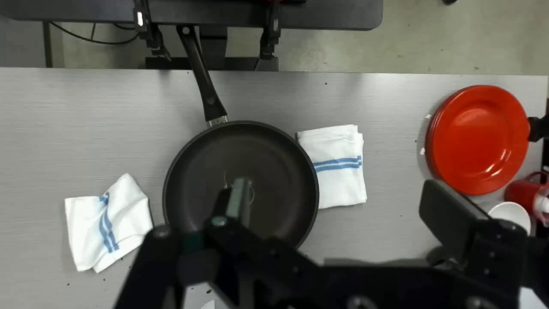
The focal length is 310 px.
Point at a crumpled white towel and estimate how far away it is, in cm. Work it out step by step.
Location: (124, 214)
Endpoints: (96, 195), (122, 257)
Size in the image = √((122 − 96)² + (257 − 195)²) = 67 px
Actual size ≈ 13.3 cm
Depth = focal length × actual size ÷ size in the image = 310 × 13.3 ÷ 67 = 61.5 cm
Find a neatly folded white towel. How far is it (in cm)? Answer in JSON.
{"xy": [336, 180], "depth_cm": 69.4}
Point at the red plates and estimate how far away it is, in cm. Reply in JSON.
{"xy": [480, 137], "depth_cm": 74.2}
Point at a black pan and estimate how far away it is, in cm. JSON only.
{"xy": [246, 159], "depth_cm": 66.7}
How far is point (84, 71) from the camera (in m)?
0.605
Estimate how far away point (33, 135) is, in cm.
59.8
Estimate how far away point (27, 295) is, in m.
0.625
